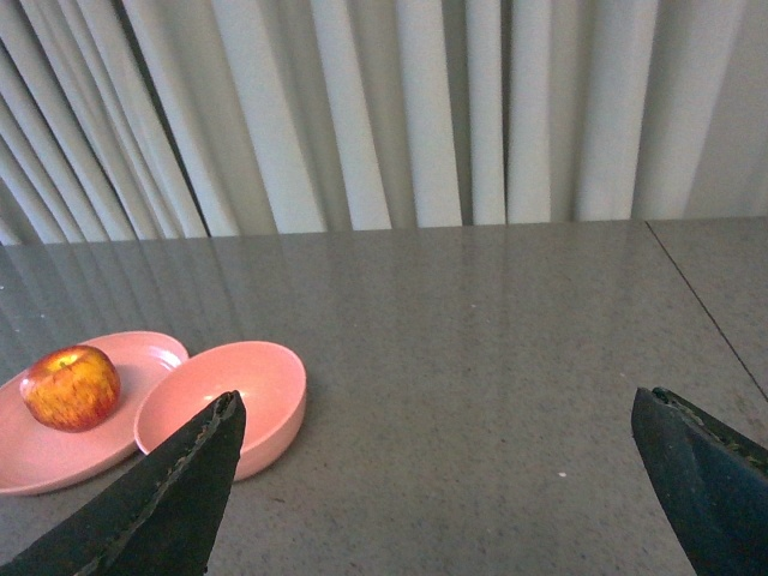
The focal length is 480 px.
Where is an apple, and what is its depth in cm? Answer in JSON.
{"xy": [71, 387], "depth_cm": 39.7}
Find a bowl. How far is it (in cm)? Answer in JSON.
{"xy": [267, 399], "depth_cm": 42.4}
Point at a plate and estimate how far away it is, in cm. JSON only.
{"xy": [36, 469], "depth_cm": 39.7}
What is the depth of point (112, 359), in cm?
51.1
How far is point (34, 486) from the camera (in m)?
0.354
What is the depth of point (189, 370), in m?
0.422
